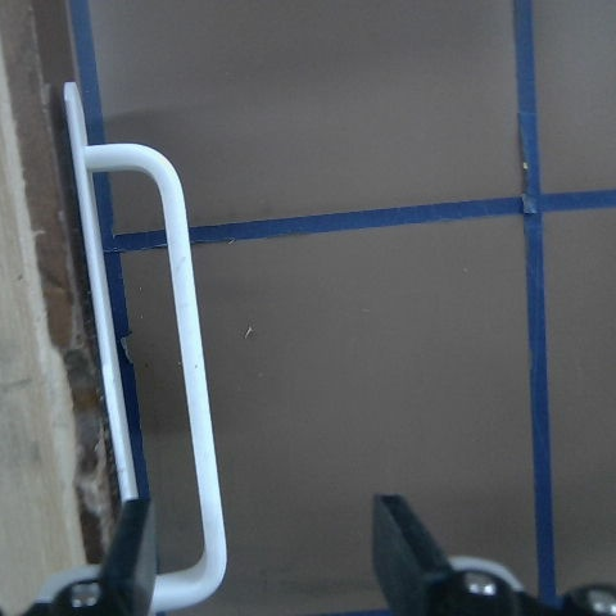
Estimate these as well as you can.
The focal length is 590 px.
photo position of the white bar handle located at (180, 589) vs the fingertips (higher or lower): lower
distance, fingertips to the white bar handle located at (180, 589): 8.0 centimeters
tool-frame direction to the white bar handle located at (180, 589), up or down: down
